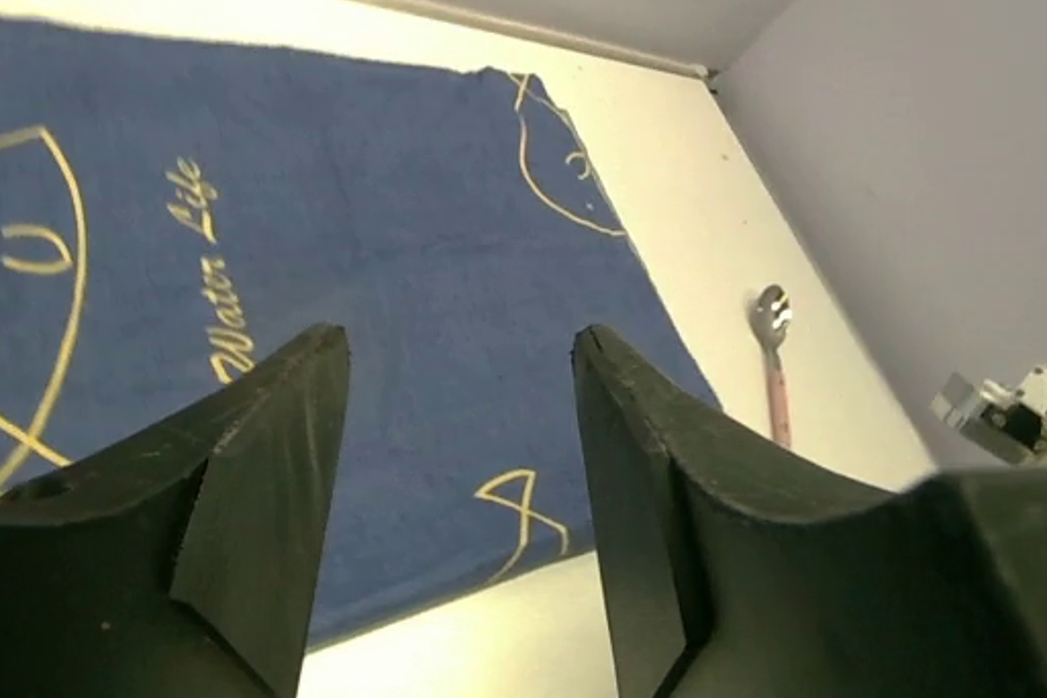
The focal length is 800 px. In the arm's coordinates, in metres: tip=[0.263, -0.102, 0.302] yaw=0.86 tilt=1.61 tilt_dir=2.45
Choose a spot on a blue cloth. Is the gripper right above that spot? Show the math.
Blue cloth: at (129, 213)
Going straight down, the gripper lands at: (143, 665)
Gap right in the picture: about -0.071 m
Gap up in the picture: about 0.230 m
Picture right, in the arm's axes = (cos(yaw), sin(yaw)) = (cos(0.86), sin(0.86)) = (0.652, 0.758)
Picture up, in the arm's axes = (-sin(yaw), cos(yaw)) = (-0.758, 0.652)
Move = gap right * picture right + gap up * picture up = -0.071 * (0.652, 0.758) + 0.230 * (-0.758, 0.652) = (-0.221, 0.096) m
Target = tip + move = (0.263, -0.102) + (-0.221, 0.096) = (0.042, -0.006) m
Distance to move = sqrt((-0.221)^2 + 0.096^2) = 0.241 m
Lined up (within 0.02 m)? 0.241 >= 0.02, so no
